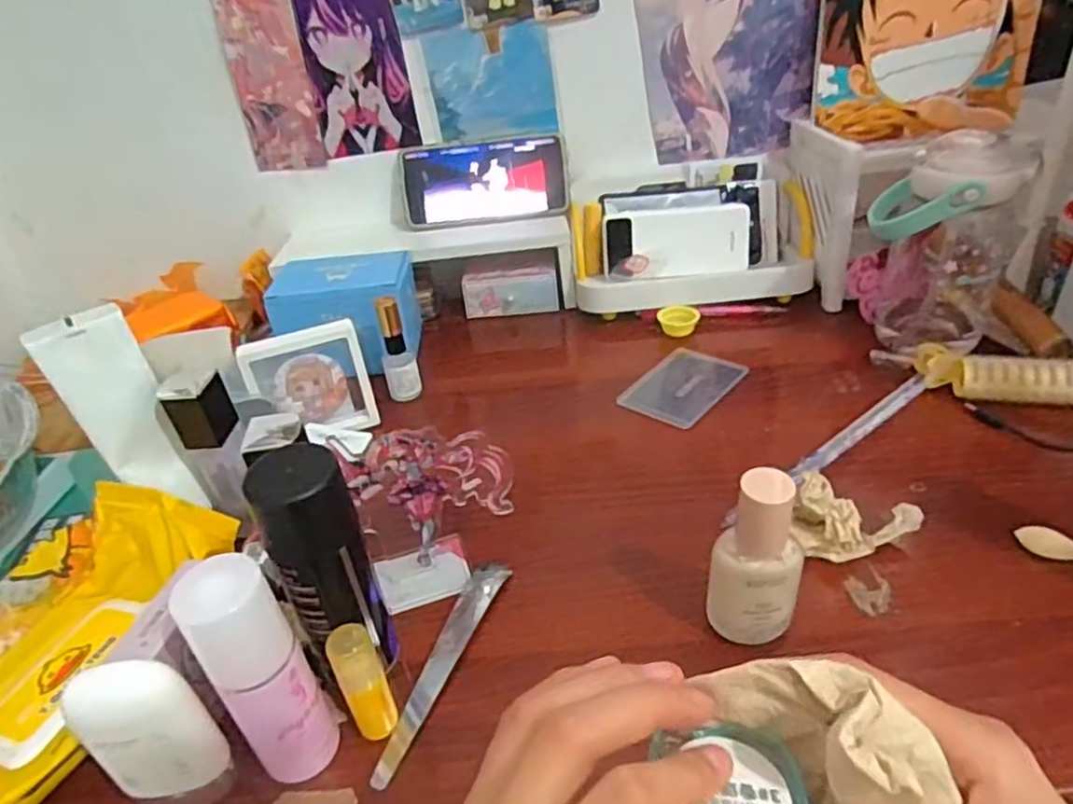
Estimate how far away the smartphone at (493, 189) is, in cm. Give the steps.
Edge pixels: (401, 191), (565, 173)
Real size across the line of sight ~ 16.9 cm
Apparent size = sqrt((565 - 401)**2 + (191 - 173)**2) = 165 px
Focal length ~ 700 px
Distance = focal length * real size / apparent size = 700 * 16.9 / 165 = 71.7 cm
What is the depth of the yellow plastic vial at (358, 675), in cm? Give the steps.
Edge pixels: (341, 625), (385, 738)
Real size across the line of sight ~ 6.0 cm
Apparent size = sqrt((385 - 341)**2 + (738 - 625)**2) = 121 px
Distance = focal length * real size / apparent size = 700 * 6.0 / 121 = 34.7 cm
